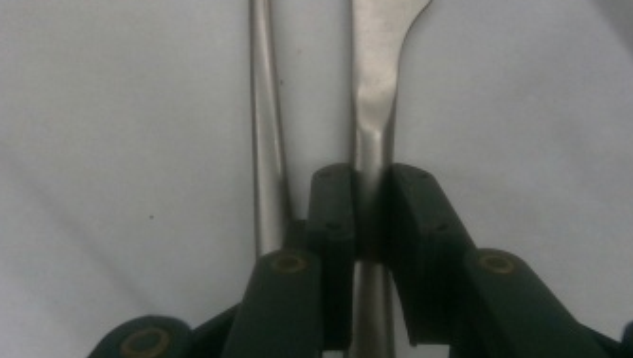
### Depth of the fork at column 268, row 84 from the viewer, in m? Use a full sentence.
The distance between the lens and the fork at column 268, row 84 is 0.107 m.

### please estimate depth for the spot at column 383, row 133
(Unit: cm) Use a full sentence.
The depth of the spot at column 383, row 133 is 9.4 cm.

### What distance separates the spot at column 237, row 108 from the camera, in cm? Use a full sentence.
Looking through the camera, the spot at column 237, row 108 is about 10.8 cm away.

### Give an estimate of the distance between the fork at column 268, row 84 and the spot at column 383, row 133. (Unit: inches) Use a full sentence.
Measured point to point, the fork at column 268, row 84 and the spot at column 383, row 133 are 1.3 in apart.

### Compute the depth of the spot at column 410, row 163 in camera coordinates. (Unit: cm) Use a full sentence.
The z-distance from the camera to the spot at column 410, row 163 is 10.3 cm.

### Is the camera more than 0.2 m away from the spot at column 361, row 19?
no

